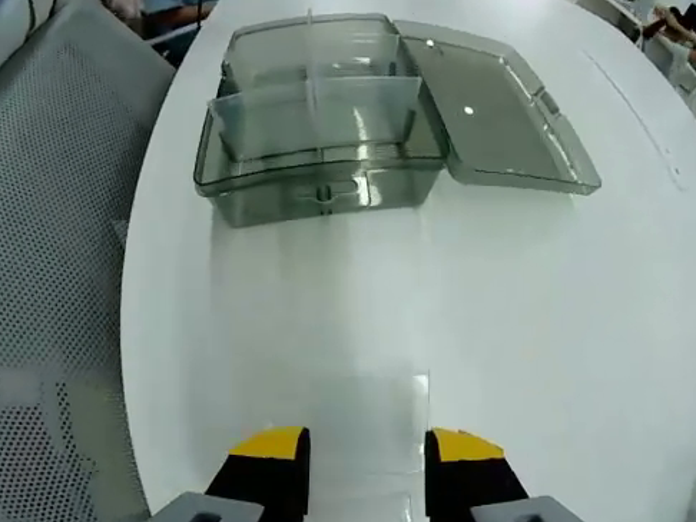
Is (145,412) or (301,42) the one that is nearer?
(145,412)

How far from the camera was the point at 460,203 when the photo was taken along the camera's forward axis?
0.168 m

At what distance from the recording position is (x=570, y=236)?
0.163 m

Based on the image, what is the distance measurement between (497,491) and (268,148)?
19.8cm

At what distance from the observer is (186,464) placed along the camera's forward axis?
0.116 meters

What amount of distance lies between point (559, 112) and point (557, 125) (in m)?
0.014

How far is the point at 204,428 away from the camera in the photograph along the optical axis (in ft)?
0.407

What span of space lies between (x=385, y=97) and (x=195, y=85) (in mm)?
187

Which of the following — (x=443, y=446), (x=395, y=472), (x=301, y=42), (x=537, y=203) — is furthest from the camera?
(x=301, y=42)

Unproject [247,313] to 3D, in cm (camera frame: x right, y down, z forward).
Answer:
(-5.1, 2.6, 14.5)

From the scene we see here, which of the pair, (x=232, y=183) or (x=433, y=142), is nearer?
(x=232, y=183)

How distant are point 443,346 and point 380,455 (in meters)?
0.062

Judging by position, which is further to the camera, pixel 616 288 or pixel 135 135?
pixel 135 135

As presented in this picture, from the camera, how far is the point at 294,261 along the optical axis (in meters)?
0.155

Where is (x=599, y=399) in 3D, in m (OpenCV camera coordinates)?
(0.157, 0.082, 0.125)

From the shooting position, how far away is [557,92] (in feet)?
0.736

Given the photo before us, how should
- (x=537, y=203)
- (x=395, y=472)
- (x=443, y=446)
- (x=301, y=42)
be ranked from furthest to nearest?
(x=301, y=42)
(x=537, y=203)
(x=395, y=472)
(x=443, y=446)

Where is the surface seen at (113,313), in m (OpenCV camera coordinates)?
(-0.149, 0.028, 0.147)

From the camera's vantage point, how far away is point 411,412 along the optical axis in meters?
0.129

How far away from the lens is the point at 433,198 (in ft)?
0.555

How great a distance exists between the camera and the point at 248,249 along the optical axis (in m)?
0.157

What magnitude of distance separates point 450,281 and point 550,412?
0.097 meters

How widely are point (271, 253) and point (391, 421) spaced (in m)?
0.104
